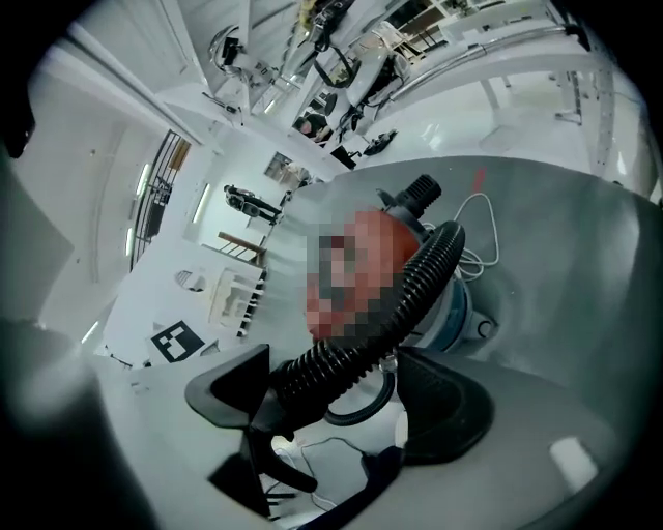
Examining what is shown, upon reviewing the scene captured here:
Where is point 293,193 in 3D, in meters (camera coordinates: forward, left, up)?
(3.915, 1.017, 2.055)

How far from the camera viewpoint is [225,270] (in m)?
2.40

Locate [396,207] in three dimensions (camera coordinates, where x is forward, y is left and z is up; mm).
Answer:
(240, -108, 103)

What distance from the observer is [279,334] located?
144.7 cm

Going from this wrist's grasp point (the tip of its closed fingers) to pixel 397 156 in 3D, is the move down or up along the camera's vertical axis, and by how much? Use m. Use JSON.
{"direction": "up", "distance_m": 0.973}

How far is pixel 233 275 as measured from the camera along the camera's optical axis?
7.955 feet

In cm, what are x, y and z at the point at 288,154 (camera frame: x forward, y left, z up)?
(146.2, 47.0, 125.7)

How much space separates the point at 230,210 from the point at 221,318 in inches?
133.45

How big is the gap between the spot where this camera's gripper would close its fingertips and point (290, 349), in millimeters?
1264

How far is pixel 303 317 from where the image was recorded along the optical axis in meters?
1.19

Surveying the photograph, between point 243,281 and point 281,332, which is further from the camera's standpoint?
point 243,281

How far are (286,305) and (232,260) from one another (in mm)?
1756

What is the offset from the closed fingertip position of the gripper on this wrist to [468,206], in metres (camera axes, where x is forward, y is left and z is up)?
(0.353, -0.531, 0.292)

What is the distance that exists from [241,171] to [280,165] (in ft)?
3.98

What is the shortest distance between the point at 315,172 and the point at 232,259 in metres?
2.06

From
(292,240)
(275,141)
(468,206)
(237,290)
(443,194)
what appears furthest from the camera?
(237,290)

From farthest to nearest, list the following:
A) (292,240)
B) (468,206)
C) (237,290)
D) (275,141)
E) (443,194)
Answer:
1. (237,290)
2. (292,240)
3. (275,141)
4. (443,194)
5. (468,206)

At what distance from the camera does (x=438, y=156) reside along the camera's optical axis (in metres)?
0.62

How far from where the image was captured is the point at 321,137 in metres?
1.64

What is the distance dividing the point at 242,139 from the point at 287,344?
18.894 ft

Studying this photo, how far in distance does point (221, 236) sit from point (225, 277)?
1.95 meters

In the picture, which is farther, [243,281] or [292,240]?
[243,281]

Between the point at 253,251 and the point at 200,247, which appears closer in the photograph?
the point at 200,247

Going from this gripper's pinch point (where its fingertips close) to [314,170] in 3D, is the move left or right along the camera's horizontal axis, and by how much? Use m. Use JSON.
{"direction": "left", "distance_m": 0.188}

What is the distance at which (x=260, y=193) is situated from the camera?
14.280 ft

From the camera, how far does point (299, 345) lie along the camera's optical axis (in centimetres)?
107.9

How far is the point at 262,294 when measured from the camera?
252.8cm
